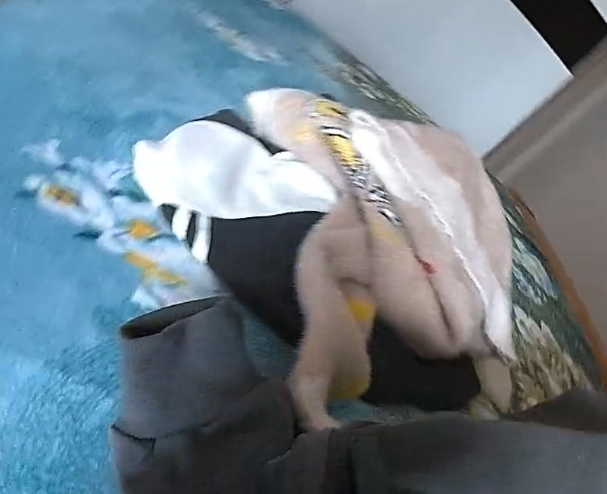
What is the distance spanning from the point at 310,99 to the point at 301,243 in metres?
0.198

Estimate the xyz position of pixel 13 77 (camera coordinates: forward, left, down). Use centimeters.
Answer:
(35.2, 26.2, -16.7)

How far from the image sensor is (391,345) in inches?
14.53

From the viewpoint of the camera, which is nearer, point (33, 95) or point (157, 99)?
point (33, 95)

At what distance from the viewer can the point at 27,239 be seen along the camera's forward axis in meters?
0.259

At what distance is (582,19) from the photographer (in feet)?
4.910

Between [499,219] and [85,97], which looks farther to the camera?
[499,219]

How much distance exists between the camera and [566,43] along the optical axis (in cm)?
157.0

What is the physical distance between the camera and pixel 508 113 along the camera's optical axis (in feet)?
5.870

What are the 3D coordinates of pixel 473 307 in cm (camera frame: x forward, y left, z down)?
(37.4, -14.4, 4.8)

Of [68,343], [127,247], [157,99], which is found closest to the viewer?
[68,343]

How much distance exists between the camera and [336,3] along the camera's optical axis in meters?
1.554

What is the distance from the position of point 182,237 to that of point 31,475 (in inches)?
8.25

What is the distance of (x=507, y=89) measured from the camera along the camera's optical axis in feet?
5.672

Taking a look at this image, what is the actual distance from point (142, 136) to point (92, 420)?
0.936ft

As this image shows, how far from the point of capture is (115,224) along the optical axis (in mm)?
320

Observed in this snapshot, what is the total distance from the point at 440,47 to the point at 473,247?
151.6 cm

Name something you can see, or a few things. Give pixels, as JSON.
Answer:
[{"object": "grey garment", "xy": [514, 475]}, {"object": "grey sleeve", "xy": [179, 368]}]
